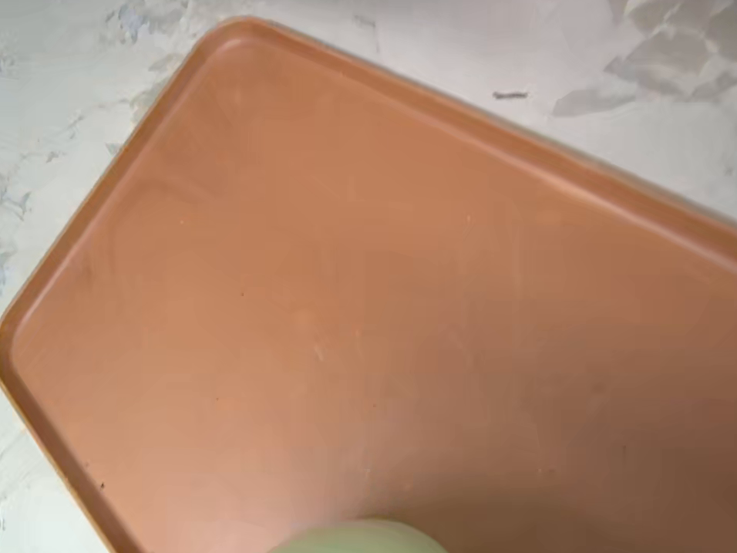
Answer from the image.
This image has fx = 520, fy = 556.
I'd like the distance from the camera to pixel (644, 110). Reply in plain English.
The distance between the lens and pixel (644, 110) is 26.5 centimetres.
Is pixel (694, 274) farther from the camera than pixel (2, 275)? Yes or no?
No
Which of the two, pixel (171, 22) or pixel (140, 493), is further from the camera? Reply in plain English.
Between pixel (171, 22) and pixel (140, 493), the one lying at greater depth is pixel (171, 22).
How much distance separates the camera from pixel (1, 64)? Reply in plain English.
Looking through the camera, pixel (1, 64) is about 42.4 centimetres away.
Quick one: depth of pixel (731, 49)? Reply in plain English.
Pixel (731, 49) sits 26.5 centimetres from the camera.
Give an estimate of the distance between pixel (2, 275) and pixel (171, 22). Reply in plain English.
The 3D distance between pixel (2, 275) and pixel (171, 22) comes to 21.0 centimetres.
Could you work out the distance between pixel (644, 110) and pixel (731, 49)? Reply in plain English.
distance from pixel (644, 110) to pixel (731, 49) is roughly 4.0 centimetres
